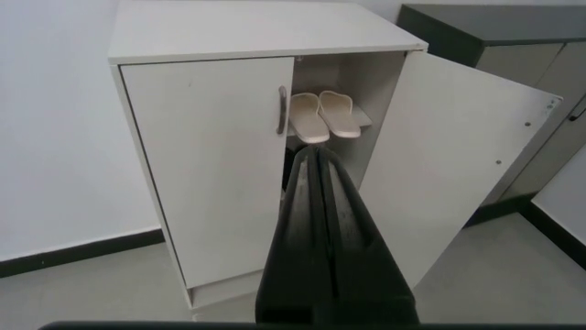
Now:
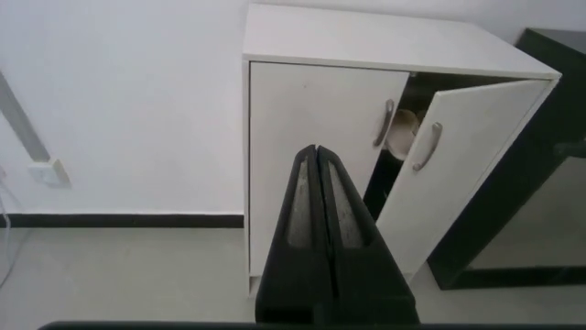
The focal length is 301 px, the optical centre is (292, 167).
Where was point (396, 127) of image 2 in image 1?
[300, 112]
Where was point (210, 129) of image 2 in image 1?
[113, 144]
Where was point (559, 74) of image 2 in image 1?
[427, 44]
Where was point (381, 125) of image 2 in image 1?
[279, 112]
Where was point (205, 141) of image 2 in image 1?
[111, 157]
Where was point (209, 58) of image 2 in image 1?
[92, 67]
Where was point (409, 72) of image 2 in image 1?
[294, 57]
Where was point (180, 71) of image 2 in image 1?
[61, 86]
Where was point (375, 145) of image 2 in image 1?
[279, 133]
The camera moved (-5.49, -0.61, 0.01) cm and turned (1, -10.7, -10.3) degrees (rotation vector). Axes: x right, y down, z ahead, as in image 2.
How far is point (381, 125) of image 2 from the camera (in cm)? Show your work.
Same point in image 1: (279, 112)
Lens distortion: small
Without the rotation = (279, 112) rotated by (-1, 10.7, 10.3) degrees = (345, 120)
Disparity in x = 345 - 381 = -36 px
Pixels from centre = 345 - 292 = 53 px
Depth = (focal length × move right - pixels from centre × move ahead) / disparity = (301 × (-5.49) - 53 × 0.01) / (-36) = (-1652.49 - 0.53) / (-36) = -1653.02 / (-36) = 45.9 cm
